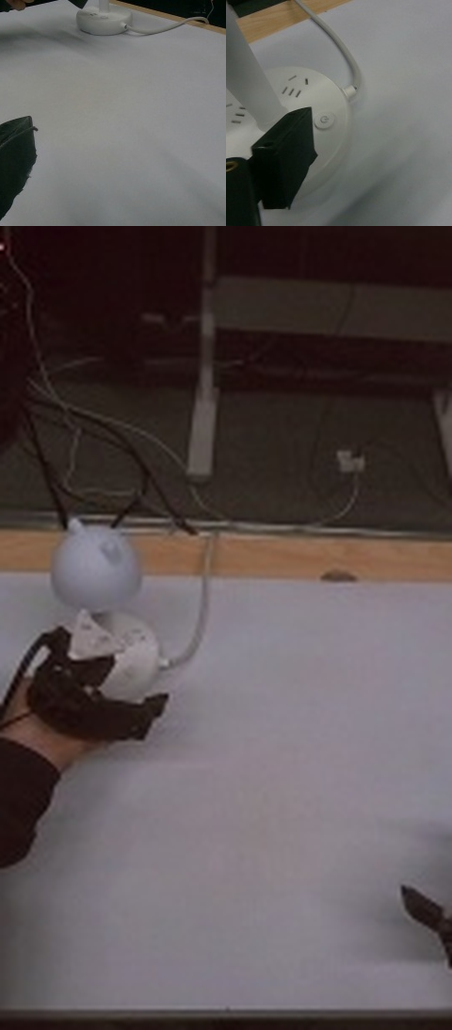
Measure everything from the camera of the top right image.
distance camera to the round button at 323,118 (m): 0.161
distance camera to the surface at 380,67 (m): 0.225
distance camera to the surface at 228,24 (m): 0.099
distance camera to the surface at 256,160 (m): 0.071
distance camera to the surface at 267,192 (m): 0.074
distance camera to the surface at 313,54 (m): 0.247
